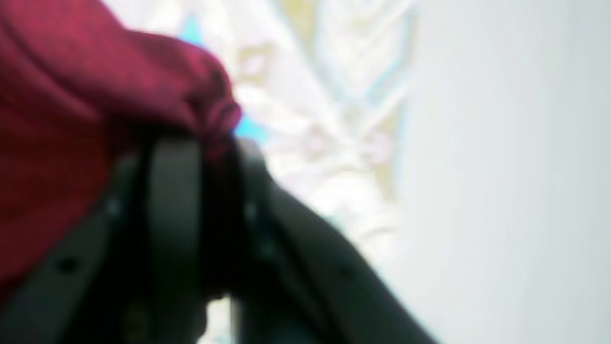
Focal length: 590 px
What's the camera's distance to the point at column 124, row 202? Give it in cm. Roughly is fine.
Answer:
Depth: 9 cm.
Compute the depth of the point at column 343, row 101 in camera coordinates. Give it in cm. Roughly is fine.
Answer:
Roughly 20 cm.
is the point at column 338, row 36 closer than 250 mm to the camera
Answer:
yep
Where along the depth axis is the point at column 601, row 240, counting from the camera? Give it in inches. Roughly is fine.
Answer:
It's roughly 11 in from the lens.
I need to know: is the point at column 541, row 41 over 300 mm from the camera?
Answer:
nope
